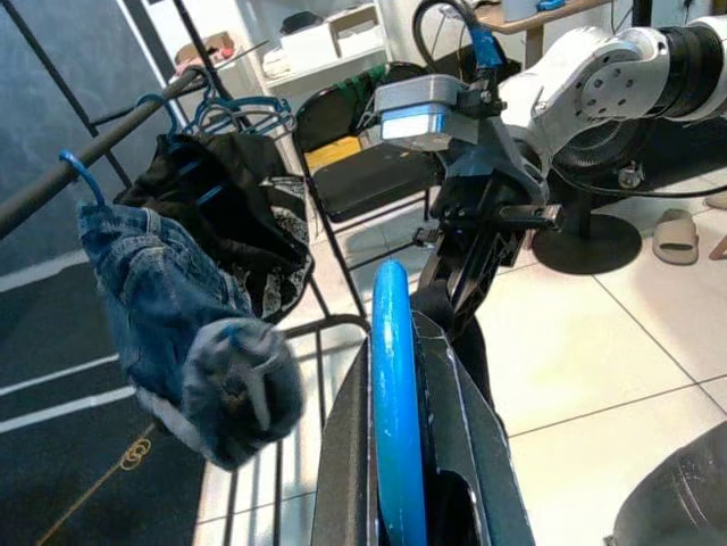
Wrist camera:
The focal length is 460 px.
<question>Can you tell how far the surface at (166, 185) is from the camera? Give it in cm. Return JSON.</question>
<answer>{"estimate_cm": 65.3}</answer>
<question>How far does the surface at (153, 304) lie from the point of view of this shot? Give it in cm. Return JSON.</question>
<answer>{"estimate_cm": 46.6}</answer>
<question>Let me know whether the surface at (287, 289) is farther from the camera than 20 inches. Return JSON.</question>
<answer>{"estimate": true}</answer>
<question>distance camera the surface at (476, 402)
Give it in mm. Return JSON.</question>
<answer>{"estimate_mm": 78}</answer>
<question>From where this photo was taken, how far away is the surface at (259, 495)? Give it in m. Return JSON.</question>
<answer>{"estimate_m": 1.061}</answer>
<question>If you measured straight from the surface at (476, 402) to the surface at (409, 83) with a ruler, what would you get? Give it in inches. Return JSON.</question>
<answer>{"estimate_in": 8.0}</answer>
